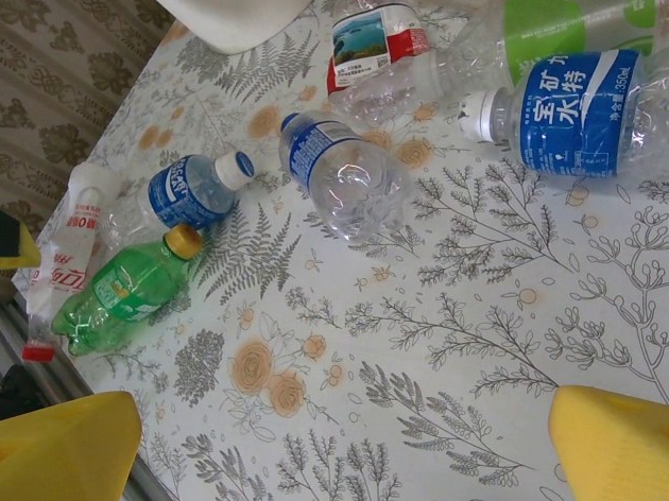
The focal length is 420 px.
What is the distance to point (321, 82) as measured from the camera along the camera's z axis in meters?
0.408

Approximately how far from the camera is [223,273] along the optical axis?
375mm

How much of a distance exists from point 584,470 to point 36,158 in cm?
78.5

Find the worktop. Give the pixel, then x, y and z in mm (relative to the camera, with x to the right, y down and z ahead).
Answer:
(475, 347), at (81, 56, 238)

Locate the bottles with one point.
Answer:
(347, 172)

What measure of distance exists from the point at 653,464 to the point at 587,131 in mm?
179

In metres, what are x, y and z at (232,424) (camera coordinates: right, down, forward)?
(-0.076, 0.129, 0.307)

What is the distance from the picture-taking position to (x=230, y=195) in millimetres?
382

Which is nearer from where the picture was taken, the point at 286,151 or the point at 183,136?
the point at 286,151

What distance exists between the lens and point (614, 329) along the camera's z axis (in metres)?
0.206

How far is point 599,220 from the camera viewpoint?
0.753ft

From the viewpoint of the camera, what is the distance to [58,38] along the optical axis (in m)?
0.627

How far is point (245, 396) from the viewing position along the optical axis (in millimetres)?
311

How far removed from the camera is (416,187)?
0.302m

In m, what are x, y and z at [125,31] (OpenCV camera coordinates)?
(-0.348, -0.366, 0.690)

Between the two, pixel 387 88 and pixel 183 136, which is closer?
pixel 387 88

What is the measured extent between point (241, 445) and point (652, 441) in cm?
28.1

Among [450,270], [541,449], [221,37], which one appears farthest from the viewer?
[221,37]

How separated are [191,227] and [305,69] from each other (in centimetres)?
20.2
